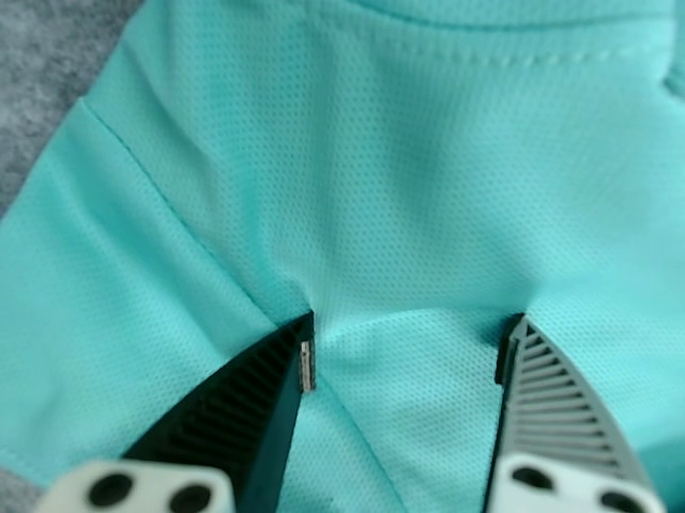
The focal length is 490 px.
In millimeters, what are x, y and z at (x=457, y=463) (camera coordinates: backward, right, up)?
(-138, 35, -60)

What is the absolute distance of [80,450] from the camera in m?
0.13

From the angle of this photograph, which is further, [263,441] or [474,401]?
[474,401]

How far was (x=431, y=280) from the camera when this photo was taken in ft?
0.38

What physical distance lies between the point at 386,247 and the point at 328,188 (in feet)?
0.06

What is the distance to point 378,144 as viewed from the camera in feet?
0.34

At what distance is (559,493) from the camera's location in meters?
0.07

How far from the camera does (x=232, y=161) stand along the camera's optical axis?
0.354ft

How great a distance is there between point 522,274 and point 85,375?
11.1cm

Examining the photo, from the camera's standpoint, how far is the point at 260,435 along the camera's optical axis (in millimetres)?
90

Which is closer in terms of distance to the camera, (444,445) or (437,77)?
(437,77)

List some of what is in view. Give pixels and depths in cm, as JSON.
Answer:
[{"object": "teal fabric", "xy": [407, 192], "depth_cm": 10.8}]

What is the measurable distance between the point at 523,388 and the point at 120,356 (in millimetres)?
95

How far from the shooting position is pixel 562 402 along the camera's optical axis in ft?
0.30

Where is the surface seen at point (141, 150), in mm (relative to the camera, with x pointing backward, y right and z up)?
(-108, -42, 23)

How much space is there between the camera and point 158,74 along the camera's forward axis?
101 mm

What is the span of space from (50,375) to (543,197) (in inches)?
4.97
